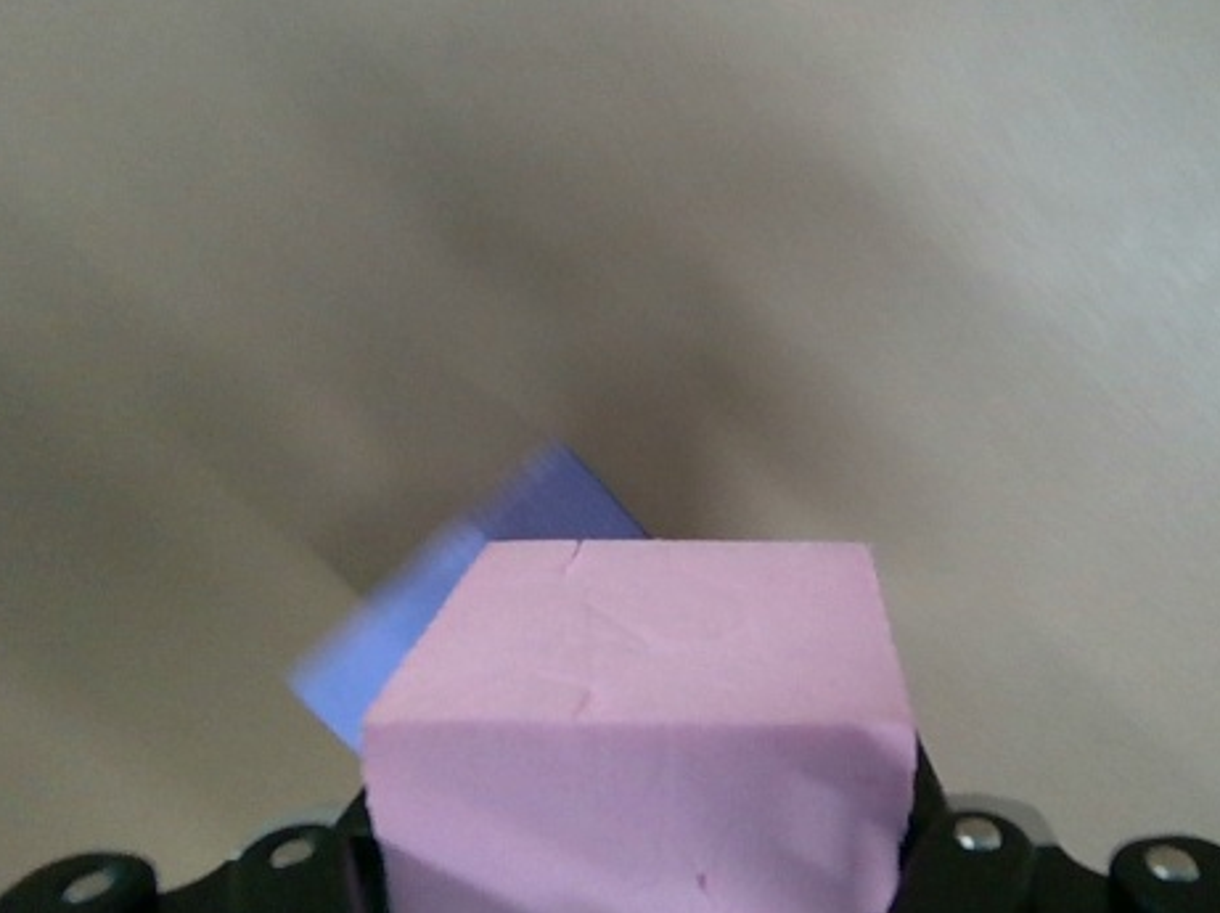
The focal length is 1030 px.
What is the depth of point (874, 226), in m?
0.242
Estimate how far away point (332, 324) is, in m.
0.269
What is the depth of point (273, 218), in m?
0.266
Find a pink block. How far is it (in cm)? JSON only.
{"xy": [641, 747], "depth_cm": 10.7}
